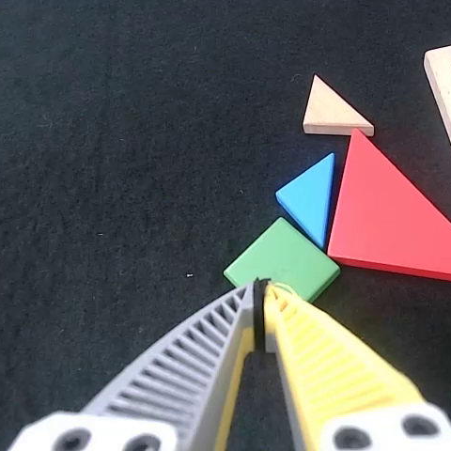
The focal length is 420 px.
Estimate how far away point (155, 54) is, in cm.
25.0
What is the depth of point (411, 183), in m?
0.17
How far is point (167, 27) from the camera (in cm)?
25.8
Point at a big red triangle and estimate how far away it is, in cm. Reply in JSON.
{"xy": [398, 221], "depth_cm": 16.9}
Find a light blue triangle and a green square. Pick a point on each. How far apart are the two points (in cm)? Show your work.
Light blue triangle: pixel (309, 196), depth: about 18.0 cm
Green square: pixel (282, 264), depth: about 16.9 cm
Offset across the image: about 3.0 cm
Depth offset = 18.0 - 16.9 = 1.1 cm
Straight-line distance = sqrt(offset across the image^2 + depth offset^2) = sqrt(3.0^2 + 1.1^2) = 3.2 cm
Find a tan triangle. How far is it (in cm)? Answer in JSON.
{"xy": [333, 110], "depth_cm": 20.1}
